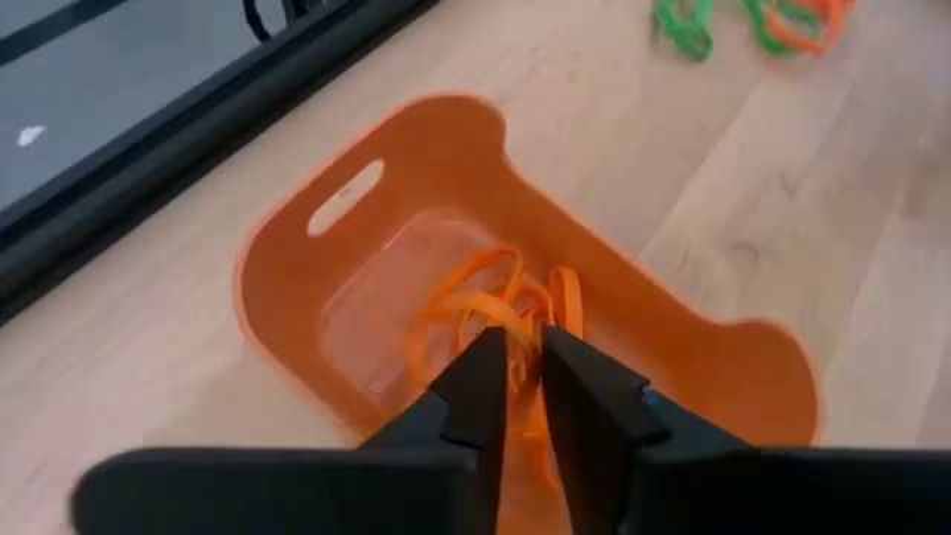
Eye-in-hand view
Query: Along the gripper's forward direction, how far do the fingertips have left to the orange basket at pixel [421, 198]? Give it in inches.
Result: 3 inches.
Query: Is the orange basket at pixel [421, 198] within 0.74 inches of the gripper's line of approach?
Result: no
